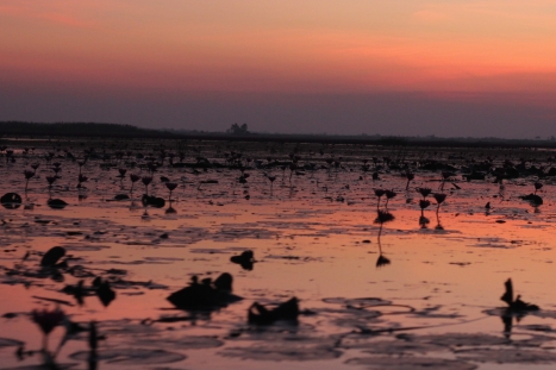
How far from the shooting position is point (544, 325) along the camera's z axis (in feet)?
30.1

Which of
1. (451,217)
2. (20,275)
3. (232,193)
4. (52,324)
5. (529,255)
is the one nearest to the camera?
(52,324)

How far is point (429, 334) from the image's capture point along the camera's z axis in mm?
8552

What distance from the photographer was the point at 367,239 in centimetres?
1578

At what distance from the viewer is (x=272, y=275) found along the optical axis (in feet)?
38.7

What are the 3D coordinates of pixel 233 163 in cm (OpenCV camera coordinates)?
(-198, -96, 4534)

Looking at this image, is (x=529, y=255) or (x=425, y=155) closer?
(x=529, y=255)

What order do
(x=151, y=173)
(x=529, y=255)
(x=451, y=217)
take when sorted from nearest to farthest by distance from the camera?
1. (x=529, y=255)
2. (x=451, y=217)
3. (x=151, y=173)

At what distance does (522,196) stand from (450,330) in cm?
1952

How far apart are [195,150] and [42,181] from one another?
43.9m

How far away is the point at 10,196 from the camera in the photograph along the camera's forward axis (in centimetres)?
2098

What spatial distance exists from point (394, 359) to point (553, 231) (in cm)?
1127

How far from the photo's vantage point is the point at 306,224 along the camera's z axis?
1825 centimetres

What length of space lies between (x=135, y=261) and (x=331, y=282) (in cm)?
269

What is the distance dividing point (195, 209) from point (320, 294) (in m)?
10.4

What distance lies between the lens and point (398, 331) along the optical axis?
8638 mm

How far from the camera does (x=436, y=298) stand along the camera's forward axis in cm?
1047

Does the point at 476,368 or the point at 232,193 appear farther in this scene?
the point at 232,193

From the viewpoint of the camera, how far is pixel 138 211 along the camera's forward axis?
66.4 ft

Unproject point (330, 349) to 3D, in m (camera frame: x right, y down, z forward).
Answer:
(0.41, 1.29, 7.90)

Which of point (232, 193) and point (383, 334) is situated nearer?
point (383, 334)

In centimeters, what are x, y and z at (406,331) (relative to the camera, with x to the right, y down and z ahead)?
(110, 126, 866)

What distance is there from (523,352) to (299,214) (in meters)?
12.4
